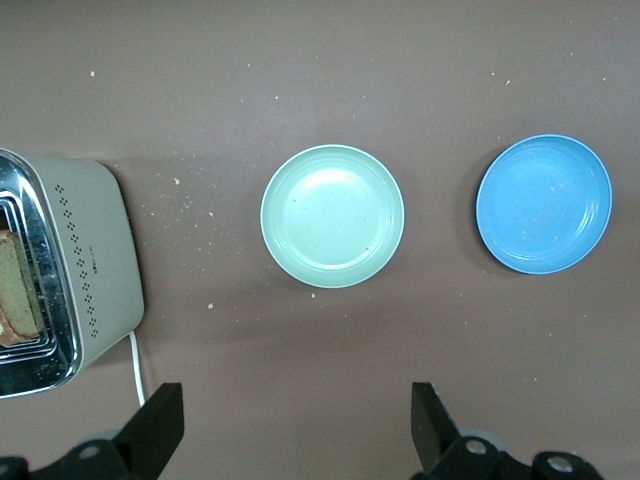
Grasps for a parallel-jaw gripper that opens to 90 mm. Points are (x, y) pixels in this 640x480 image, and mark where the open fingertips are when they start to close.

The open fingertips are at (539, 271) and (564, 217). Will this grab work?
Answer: No

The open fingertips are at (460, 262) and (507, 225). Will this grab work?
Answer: No

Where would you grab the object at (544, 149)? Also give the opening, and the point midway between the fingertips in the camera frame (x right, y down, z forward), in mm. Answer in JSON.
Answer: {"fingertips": [[525, 277], [534, 217]], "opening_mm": 90, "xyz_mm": [308, 5, 574]}

